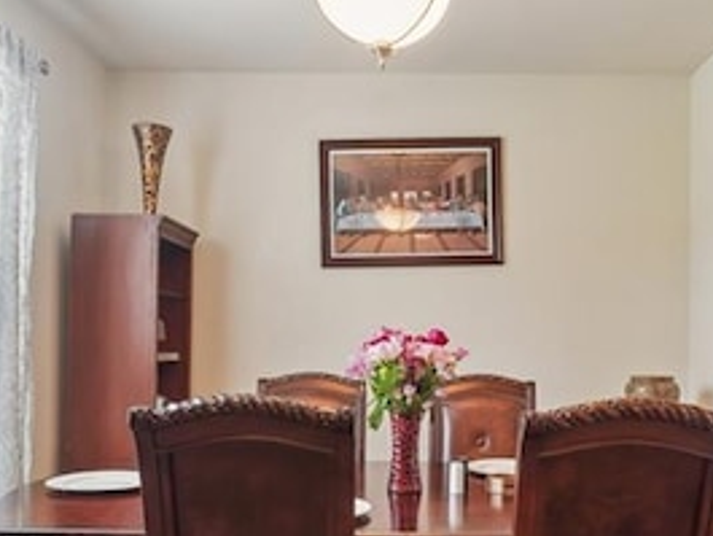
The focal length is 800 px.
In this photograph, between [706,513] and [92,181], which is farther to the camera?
[92,181]

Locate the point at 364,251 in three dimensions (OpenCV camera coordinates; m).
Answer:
(0.05, -0.07, 4.34)

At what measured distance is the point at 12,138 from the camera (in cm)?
321

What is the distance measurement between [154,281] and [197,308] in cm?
71

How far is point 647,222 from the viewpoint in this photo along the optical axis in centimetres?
430

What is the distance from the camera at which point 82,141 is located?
4.13 metres

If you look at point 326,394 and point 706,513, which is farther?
point 326,394

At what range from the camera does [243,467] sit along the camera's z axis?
152 cm

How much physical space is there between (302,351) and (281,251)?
0.54 meters

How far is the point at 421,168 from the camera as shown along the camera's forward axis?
4364mm

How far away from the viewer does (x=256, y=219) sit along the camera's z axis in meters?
4.41

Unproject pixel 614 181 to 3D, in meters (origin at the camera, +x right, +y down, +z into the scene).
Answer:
(1.40, -0.45, 4.34)

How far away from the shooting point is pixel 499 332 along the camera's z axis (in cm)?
427

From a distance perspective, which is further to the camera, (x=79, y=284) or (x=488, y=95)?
(x=488, y=95)

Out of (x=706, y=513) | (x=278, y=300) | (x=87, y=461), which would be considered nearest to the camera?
(x=706, y=513)

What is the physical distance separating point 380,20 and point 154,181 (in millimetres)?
2057

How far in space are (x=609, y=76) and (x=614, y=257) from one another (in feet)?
3.15

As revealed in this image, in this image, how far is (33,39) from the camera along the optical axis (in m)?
3.70

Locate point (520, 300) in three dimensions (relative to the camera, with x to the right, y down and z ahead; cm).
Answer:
(89, 18, 428)

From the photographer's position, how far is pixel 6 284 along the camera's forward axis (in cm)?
312

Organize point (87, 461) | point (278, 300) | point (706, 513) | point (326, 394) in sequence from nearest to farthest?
1. point (706, 513)
2. point (326, 394)
3. point (87, 461)
4. point (278, 300)

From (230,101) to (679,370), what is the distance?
2.81 m

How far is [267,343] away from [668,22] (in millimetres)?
2486
